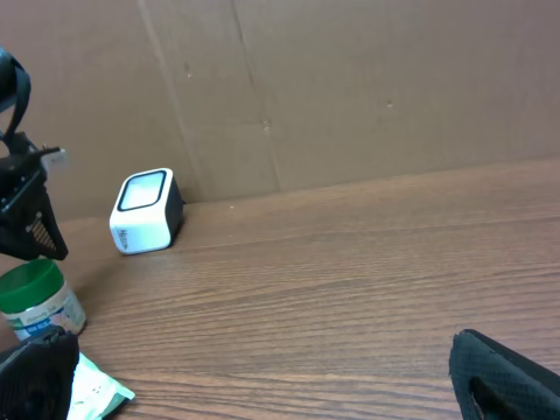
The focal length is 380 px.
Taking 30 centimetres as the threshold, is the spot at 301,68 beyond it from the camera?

Yes.

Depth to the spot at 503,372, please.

7.6 centimetres.

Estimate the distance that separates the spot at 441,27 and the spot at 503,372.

54.2 centimetres.

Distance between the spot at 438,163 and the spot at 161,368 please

48.8 centimetres.

